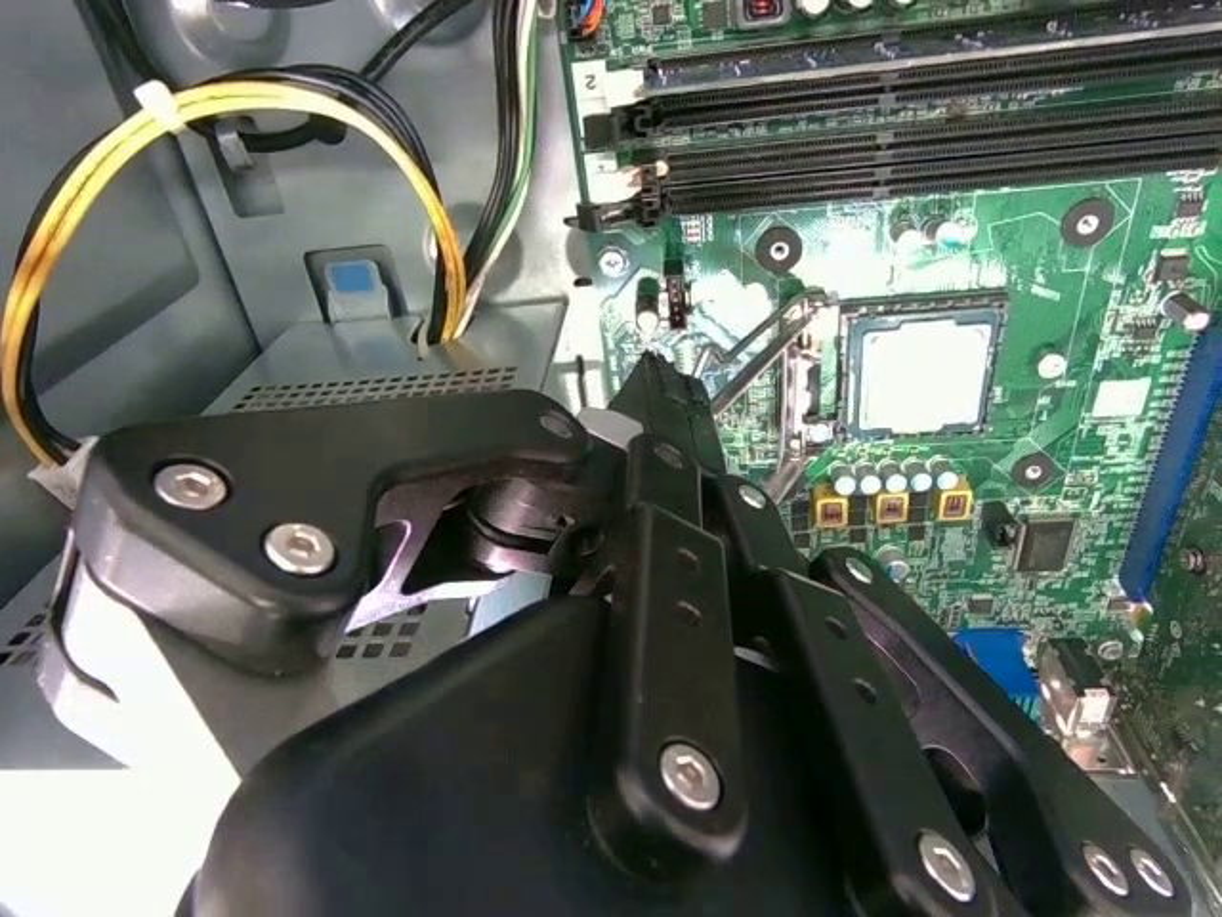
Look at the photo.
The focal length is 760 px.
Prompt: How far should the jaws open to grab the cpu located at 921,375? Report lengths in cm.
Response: 3.7 centimetres.

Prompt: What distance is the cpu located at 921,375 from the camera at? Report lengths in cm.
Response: 20.7 centimetres.

